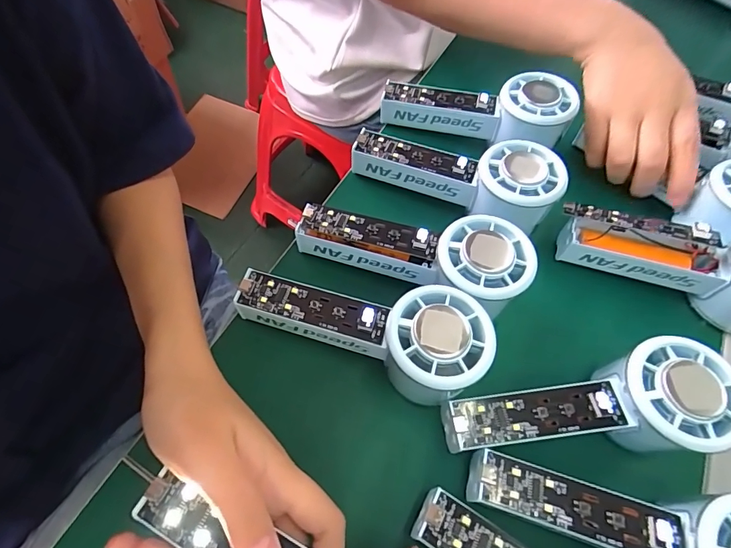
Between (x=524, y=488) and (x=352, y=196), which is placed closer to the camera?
(x=524, y=488)

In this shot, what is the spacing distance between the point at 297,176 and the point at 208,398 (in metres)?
1.113

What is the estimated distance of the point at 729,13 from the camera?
54.3 cm

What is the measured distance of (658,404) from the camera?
240mm

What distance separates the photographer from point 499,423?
0.806ft

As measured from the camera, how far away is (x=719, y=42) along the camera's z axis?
0.562 metres

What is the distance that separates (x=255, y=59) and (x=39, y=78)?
1.112m

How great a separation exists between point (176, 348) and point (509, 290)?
188 millimetres

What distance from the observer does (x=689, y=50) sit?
1.911 ft

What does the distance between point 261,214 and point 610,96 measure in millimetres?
932

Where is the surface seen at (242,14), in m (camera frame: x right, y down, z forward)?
(-0.454, -0.950, 1.442)

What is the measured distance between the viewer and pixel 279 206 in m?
1.035

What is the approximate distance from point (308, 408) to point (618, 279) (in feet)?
0.813

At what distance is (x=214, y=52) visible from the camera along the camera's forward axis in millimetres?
1559

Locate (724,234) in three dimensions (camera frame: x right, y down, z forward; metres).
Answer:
(0.244, -0.029, 0.308)

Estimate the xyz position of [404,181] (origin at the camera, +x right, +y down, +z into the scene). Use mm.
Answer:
(29, -74, 331)

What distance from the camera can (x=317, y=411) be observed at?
28.1cm

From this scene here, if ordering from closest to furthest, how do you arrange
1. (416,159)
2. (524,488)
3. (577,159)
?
(524,488), (416,159), (577,159)

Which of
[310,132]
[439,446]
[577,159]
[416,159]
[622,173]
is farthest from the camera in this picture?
[310,132]

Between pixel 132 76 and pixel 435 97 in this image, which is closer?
pixel 132 76

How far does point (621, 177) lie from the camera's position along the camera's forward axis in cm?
36.1

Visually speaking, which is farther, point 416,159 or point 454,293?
point 416,159

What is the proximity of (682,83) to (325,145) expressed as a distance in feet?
1.901
